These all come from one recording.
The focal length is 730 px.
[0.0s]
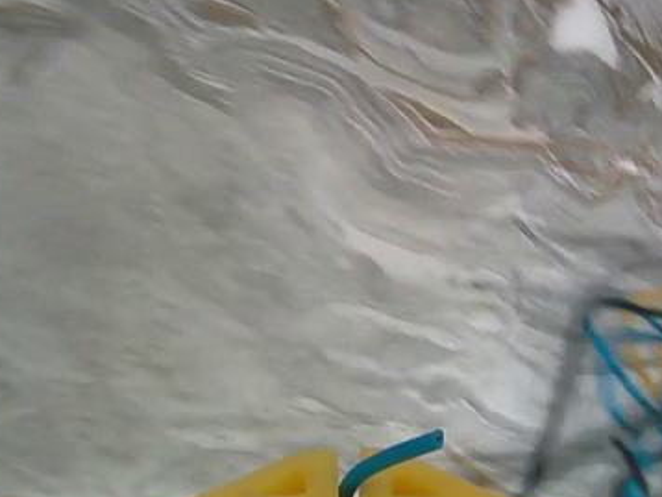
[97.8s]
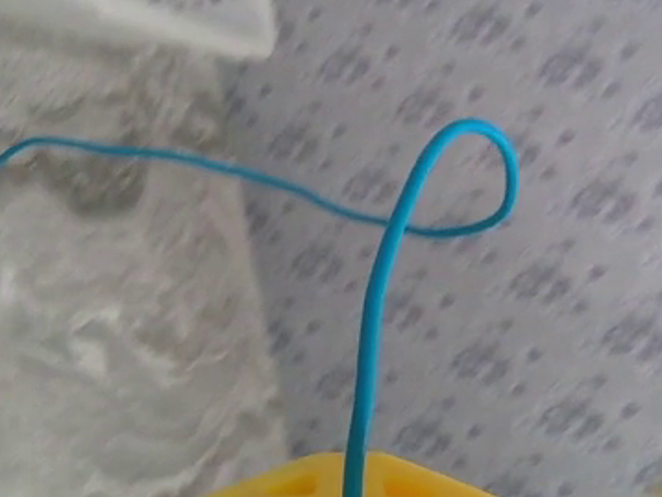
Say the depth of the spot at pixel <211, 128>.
Around 0.606 m
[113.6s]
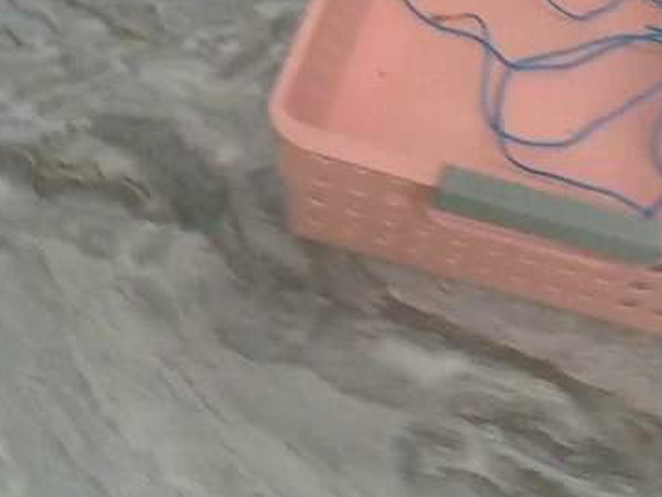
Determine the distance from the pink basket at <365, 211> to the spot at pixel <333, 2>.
Around 0.094 m
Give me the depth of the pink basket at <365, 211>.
Around 0.285 m
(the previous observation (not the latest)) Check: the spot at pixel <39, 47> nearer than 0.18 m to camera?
No
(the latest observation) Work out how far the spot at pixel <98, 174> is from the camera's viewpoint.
Around 0.337 m
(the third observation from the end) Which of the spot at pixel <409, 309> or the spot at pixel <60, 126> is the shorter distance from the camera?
The spot at pixel <60, 126>
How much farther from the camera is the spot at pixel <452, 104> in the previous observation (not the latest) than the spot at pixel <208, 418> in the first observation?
0.497 m
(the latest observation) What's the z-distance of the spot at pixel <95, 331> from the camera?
Around 0.296 m
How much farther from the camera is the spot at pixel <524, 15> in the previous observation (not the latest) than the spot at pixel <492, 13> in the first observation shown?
0.447 m
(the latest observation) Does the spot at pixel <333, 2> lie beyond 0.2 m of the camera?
Yes
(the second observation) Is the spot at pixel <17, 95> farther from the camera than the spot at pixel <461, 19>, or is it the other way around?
The spot at pixel <461, 19>
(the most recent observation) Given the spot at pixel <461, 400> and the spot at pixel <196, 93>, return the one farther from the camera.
The spot at pixel <196, 93>
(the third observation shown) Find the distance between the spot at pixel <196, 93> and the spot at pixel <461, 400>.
Around 0.200 m
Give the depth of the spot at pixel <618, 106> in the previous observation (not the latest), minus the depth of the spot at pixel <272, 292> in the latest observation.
0.282 m
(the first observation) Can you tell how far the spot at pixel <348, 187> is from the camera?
Around 0.156 m
